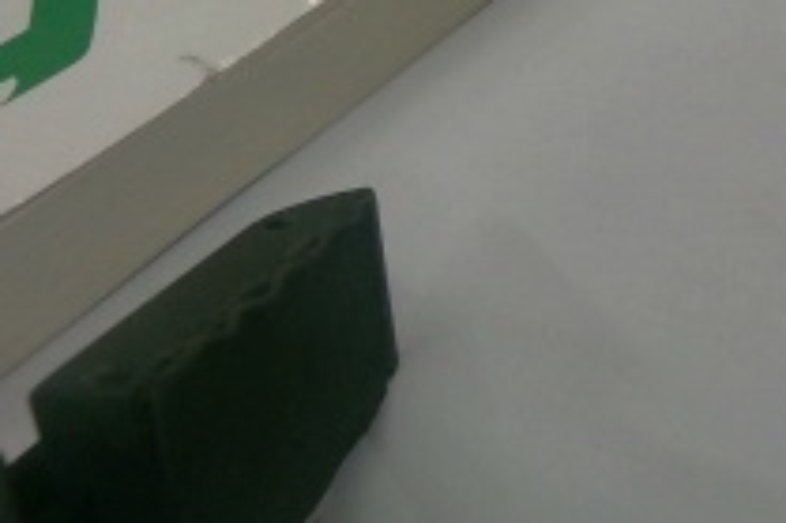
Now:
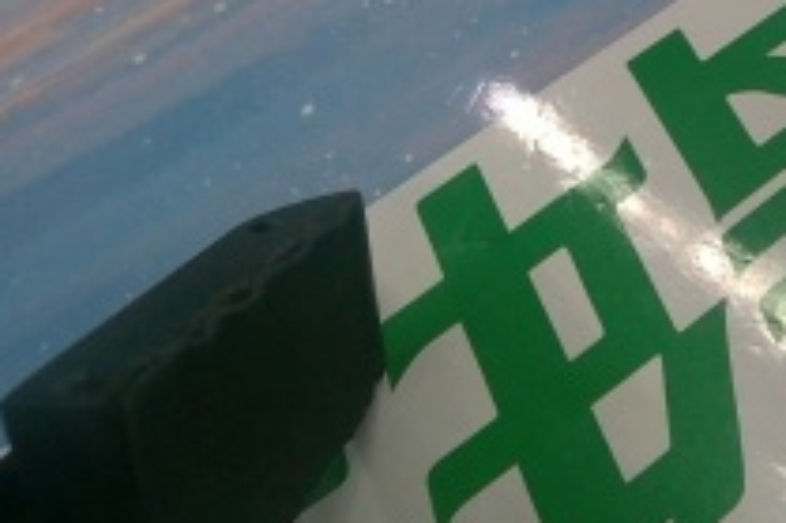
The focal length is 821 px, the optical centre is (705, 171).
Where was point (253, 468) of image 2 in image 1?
on the gripper
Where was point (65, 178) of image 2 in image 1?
out of view
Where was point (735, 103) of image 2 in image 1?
out of view
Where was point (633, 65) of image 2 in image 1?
out of view
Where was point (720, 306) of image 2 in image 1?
out of view
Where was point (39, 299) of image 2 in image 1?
out of view
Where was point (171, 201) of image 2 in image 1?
out of view
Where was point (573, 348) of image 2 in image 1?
out of view
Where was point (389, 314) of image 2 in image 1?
out of view
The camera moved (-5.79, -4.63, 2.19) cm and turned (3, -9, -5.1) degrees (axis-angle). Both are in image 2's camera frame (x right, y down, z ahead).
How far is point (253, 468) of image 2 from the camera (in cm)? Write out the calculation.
Match in image 1: it moves with the camera, so can't triangulate
Estimated depth ≈ 6.5 cm
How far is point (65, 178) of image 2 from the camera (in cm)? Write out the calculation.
Match in image 1: out of view, so can't triangulate
Estimated depth ≈ 11.2 cm
